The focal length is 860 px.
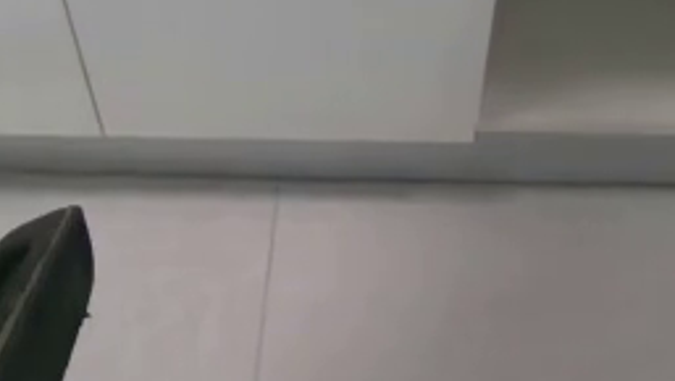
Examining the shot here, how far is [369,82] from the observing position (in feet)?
2.765

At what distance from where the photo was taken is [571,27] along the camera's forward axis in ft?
3.248

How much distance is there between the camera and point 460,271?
909mm

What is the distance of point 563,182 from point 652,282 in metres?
0.162

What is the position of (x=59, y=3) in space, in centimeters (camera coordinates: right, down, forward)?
(-24.9, -16.5, 79.1)

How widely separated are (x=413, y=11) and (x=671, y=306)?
40.3cm

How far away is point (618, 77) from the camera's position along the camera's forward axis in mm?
936

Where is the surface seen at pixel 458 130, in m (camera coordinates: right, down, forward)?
(0.123, -0.059, 0.882)

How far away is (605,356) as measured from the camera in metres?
0.834

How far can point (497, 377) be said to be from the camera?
32.15 inches

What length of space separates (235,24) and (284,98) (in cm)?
9.4

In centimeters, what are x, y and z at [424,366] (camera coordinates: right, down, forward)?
(8.5, 17.2, 82.6)

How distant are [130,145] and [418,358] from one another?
15.75 inches

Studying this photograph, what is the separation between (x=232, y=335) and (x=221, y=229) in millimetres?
142

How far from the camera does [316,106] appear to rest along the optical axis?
0.867 metres

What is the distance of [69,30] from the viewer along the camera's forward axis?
2.666ft

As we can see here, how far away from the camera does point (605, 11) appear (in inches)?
39.79

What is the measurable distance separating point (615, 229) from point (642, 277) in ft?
0.221
